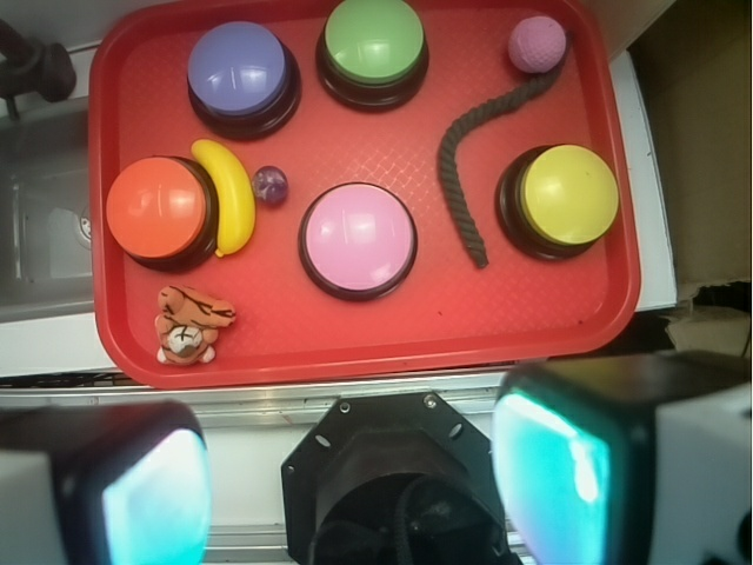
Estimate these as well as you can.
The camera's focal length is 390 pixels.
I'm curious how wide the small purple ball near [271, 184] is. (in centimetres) Around 2.4 centimetres across.
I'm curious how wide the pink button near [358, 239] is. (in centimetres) Around 8.0 centimetres across.
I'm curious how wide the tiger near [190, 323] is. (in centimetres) Around 4.4 centimetres across.
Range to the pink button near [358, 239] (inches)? Its depth is about 10.3 inches.
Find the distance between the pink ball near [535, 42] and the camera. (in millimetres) Estimated at 261 millimetres.
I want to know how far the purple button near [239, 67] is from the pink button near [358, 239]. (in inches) roughly 5.8 inches
